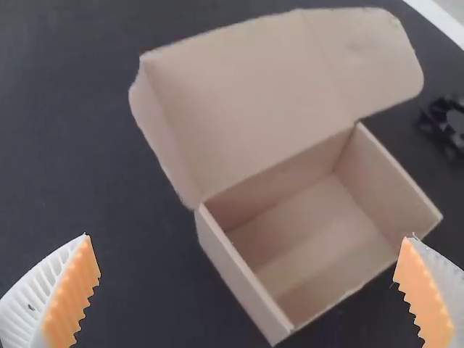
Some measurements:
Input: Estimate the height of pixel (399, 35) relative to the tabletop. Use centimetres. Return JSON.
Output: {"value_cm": 18.5}
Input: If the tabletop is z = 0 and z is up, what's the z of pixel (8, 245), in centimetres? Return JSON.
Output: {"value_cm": 0.0}
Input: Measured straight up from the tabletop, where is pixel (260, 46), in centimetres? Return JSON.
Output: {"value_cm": 14.6}
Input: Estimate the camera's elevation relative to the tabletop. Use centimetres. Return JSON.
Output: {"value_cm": 36.0}
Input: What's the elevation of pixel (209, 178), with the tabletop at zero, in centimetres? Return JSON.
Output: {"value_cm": 9.8}
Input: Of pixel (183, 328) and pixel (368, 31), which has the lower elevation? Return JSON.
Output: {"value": "pixel (183, 328)"}
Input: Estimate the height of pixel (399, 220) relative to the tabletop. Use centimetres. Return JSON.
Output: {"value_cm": 4.1}
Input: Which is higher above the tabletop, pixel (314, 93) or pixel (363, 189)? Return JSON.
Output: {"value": "pixel (314, 93)"}
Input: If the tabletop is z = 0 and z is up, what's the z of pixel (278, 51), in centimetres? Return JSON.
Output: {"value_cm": 14.0}
